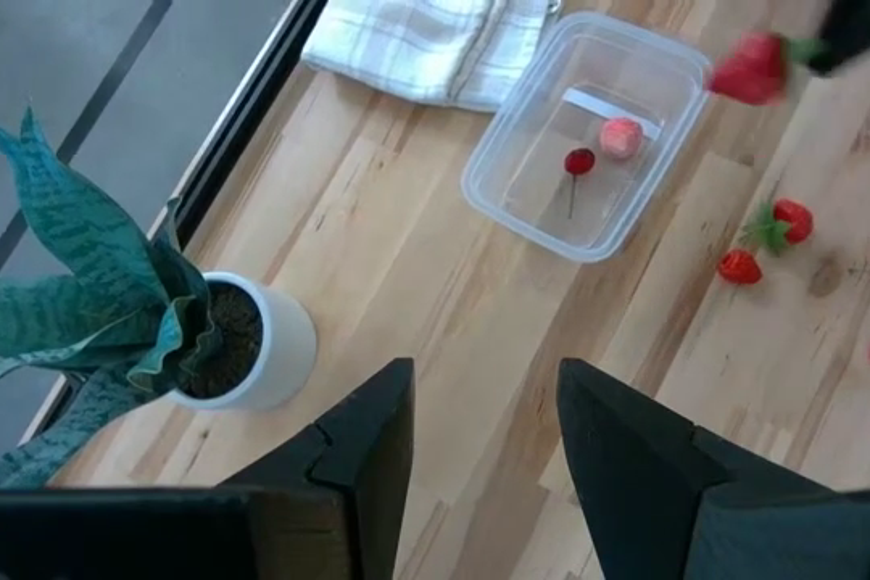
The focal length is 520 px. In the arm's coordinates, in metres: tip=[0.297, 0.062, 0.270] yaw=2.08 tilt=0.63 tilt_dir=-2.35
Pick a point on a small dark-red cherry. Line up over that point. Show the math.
Small dark-red cherry: pixel (577, 161)
Going straight down, the gripper lands at: (543, 418)
Offset right in the image ≈ 0.036 m
Offset up in the image ≈ 0.191 m
Image right, in the arm's axes = (cos(yaw), sin(yaw)) = (cos(2.08), sin(2.08)) = (-0.487, 0.873)
Image up, in the arm's axes = (-sin(yaw), cos(yaw)) = (-0.873, -0.487)
Move = offset right · image right + offset up · image up = 0.036 · (-0.487, 0.873) + 0.191 · (-0.873, -0.487) = (-0.184, -0.062) m
Goal = tip + move = (0.297, 0.062) + (-0.184, -0.062) = (0.113, 0.000) m
Length of the move = √((-0.184)² + (-0.062)²) = 0.194 m
Lined up before moving (within 0.02 m)? 0.194 ≥ 0.02, so no
